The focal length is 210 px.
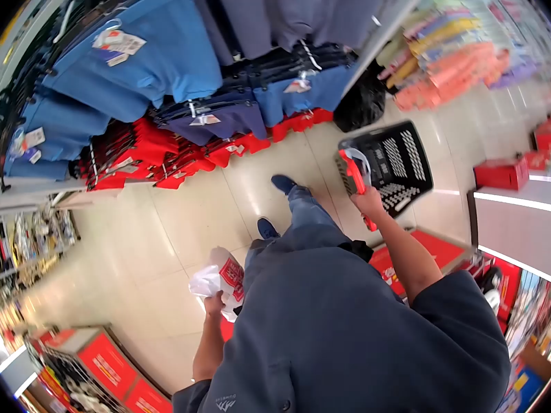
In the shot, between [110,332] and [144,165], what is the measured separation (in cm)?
210.8

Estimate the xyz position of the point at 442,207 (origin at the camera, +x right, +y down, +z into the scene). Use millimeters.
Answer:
(1508, 8, 1483)

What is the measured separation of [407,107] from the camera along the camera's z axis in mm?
780

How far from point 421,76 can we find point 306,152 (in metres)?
0.877

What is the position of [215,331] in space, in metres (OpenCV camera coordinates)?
(-0.159, 0.330, 0.473)

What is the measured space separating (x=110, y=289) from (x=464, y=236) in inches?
136.83

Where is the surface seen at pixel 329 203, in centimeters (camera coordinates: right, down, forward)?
(36.2, -2.3, 139.3)

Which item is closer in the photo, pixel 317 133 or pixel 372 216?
pixel 372 216

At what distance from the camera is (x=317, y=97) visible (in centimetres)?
69.5

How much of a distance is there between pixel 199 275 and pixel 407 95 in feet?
3.864

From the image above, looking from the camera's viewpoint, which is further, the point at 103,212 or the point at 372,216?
the point at 103,212

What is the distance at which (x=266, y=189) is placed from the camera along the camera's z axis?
4.514 ft

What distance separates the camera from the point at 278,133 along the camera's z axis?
1.052 m

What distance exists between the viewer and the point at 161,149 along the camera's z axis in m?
0.648

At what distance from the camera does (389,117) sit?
4.135 ft

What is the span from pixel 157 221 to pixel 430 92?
1864 millimetres

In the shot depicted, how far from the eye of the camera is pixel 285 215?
1306 millimetres

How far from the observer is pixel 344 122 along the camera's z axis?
123.0cm

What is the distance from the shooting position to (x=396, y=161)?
3.712 feet

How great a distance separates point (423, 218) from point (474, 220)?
58.4 cm
